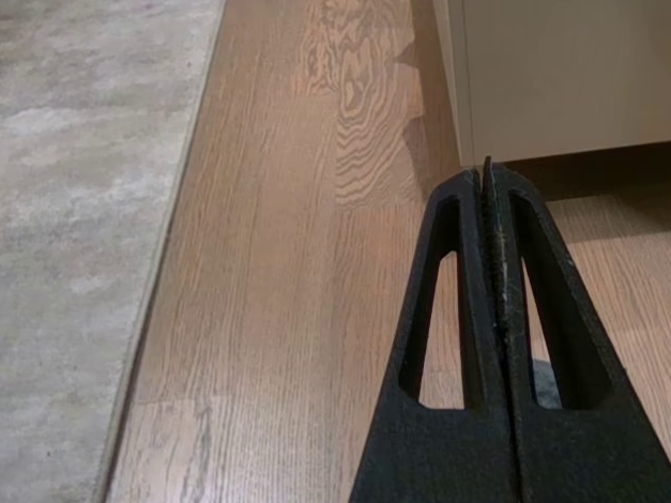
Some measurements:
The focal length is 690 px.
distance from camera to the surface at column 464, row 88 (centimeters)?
approx. 84.7 cm
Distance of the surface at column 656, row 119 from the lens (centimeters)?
approx. 88.3 cm
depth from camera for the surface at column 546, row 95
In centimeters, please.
approx. 85.6 cm
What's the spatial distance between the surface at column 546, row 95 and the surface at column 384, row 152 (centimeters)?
approx. 35.6 cm
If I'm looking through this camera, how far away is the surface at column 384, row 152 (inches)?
approx. 45.5 in
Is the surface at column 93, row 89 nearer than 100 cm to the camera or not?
nope
